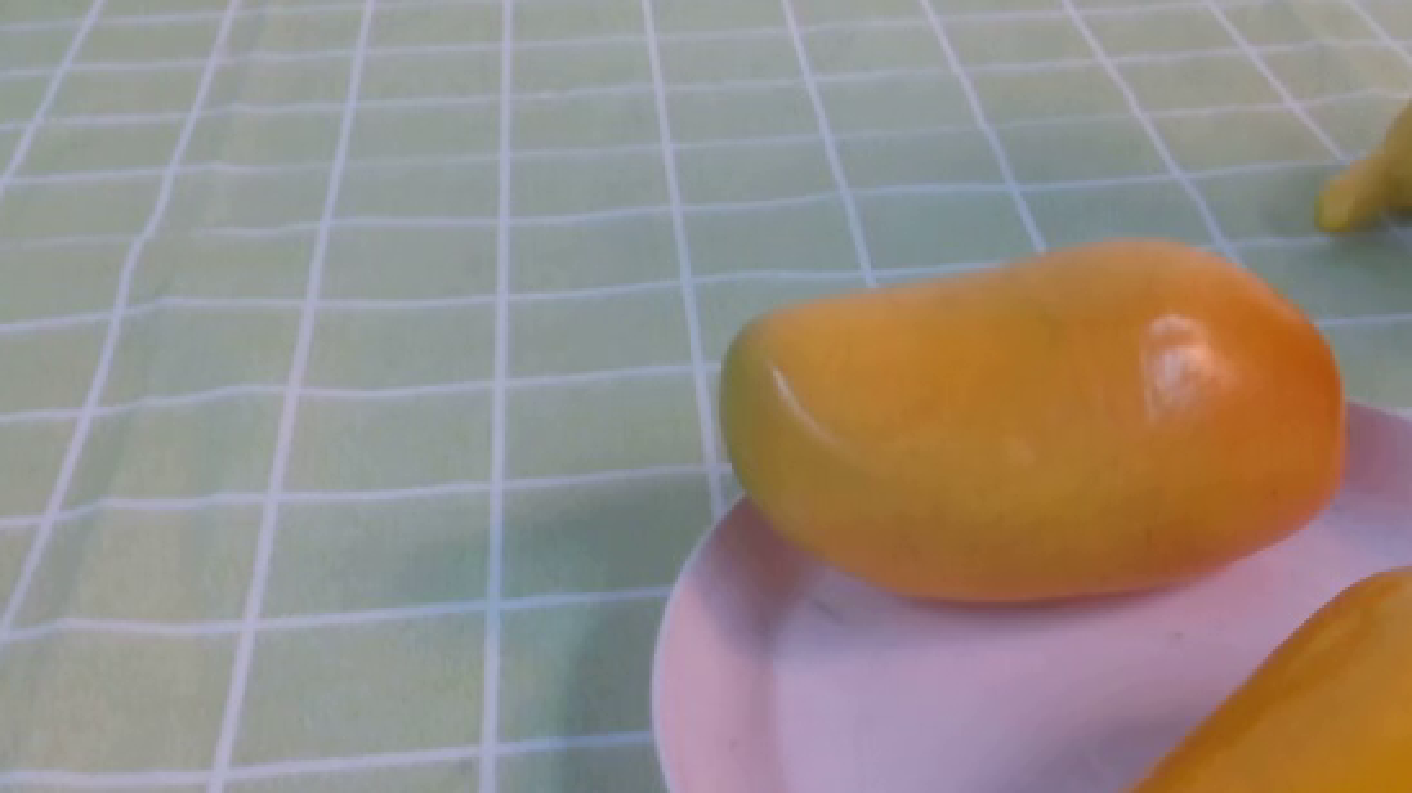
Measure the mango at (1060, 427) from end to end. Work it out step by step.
Actual span ≈ 10.8 cm
Opposite edges: (747, 490), (1335, 372)
Apparent span = √((1335 - 747)² + (490 - 372)²) = 600 px
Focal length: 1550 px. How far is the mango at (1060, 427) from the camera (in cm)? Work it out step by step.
Distance = focal length × actual span / apparent span = 1550 × 10.8 / 600 = 27.9 cm
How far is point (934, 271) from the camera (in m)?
0.41
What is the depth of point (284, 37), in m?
0.53
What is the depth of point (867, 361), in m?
0.27
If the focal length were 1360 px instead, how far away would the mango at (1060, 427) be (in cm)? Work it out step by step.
Distance = focal length × actual span / apparent span = 1360 × 10.8 / 600 = 24.5 cm
